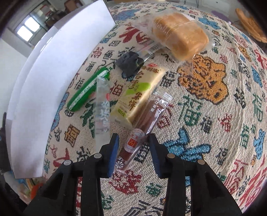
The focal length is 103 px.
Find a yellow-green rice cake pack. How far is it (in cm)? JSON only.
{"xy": [138, 96], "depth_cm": 12.6}
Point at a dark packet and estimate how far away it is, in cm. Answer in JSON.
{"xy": [130, 63], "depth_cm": 15.2}
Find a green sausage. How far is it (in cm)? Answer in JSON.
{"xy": [86, 89], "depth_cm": 15.2}
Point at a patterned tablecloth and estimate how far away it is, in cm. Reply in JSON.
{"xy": [217, 116], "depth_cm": 10.8}
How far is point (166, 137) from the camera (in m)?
0.12
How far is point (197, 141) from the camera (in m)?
0.11
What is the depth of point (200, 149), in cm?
10.5
